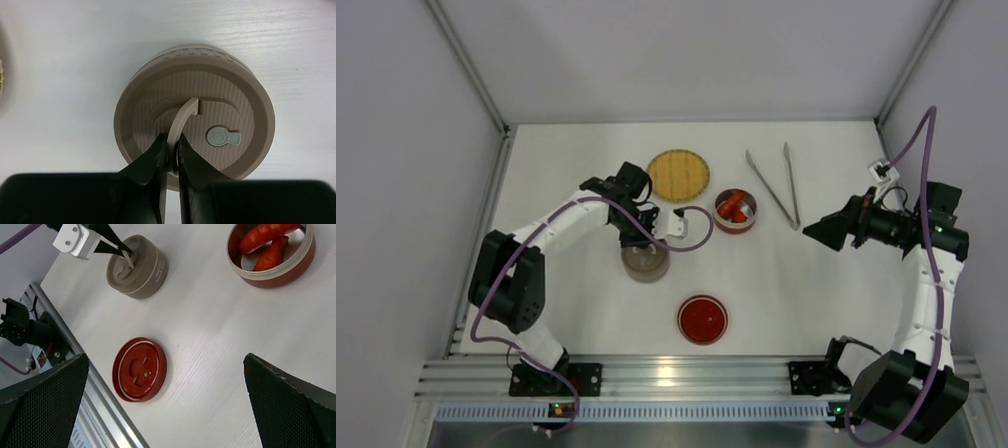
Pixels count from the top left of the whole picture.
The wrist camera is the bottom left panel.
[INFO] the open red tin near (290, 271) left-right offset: Right: 16.0cm
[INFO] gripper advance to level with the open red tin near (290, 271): 18.6cm
